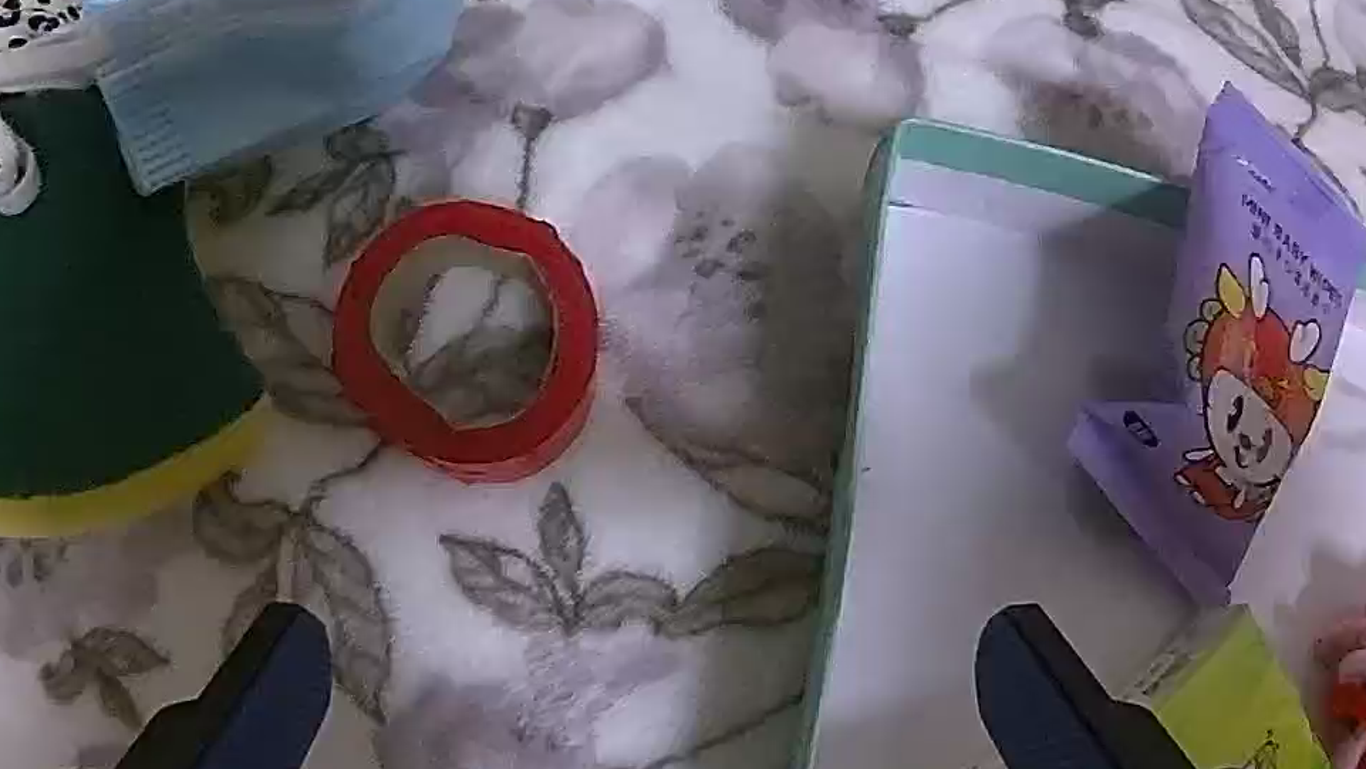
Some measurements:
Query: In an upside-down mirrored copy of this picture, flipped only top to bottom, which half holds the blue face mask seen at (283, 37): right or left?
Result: left
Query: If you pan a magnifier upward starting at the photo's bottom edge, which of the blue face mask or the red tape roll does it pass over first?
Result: the red tape roll
